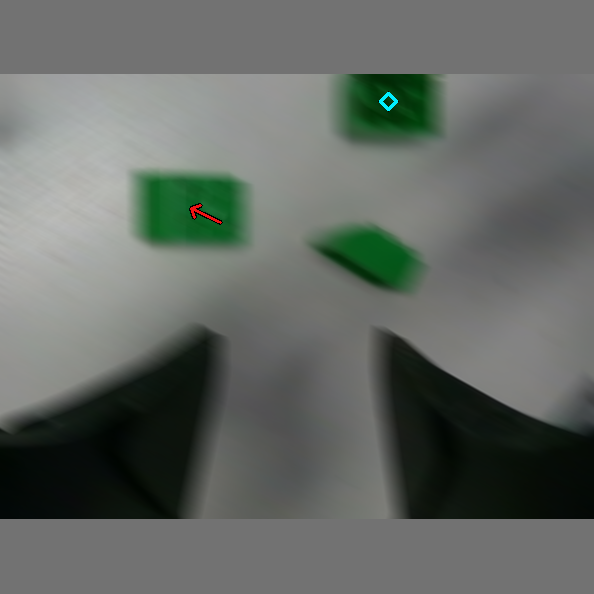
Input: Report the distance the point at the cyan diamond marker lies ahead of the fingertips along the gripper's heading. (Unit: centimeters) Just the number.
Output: 14.4
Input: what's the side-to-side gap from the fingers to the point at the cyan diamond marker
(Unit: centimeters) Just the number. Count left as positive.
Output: -4.4
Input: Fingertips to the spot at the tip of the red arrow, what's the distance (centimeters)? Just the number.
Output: 9.6
